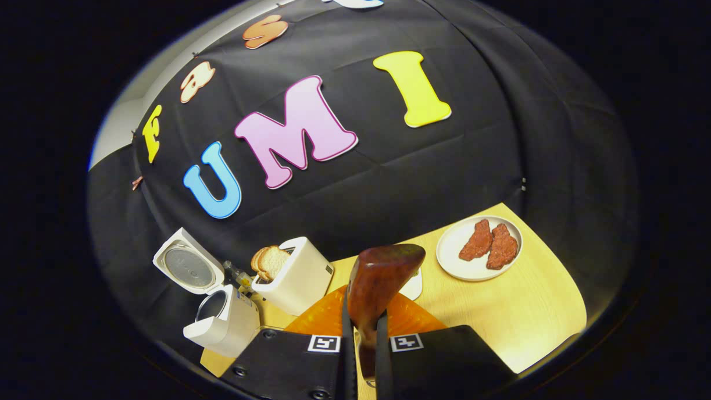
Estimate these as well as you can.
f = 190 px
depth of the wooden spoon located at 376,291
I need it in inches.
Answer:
Approximately 3.0 in.
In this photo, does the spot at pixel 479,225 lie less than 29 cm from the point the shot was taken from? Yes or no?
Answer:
No.
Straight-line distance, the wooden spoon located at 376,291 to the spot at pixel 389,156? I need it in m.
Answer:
Approximately 0.502 m.
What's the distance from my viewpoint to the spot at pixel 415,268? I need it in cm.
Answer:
Approximately 7.4 cm.
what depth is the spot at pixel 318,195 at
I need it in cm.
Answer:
Approximately 59.6 cm.
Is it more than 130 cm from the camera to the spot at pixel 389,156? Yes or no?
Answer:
No.
